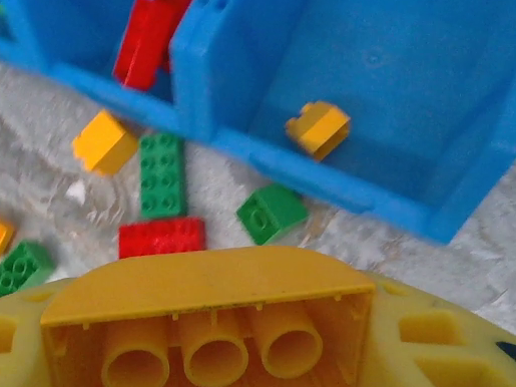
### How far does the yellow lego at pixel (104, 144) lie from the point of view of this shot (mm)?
Roughly 305 mm.

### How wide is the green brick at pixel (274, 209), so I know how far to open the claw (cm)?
I'd put it at 4.1 cm.

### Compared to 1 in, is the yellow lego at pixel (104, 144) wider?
yes

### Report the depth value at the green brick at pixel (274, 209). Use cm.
Somewhere near 25.4 cm.

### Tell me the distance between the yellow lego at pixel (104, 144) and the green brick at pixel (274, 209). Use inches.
Estimated: 5.5 in.

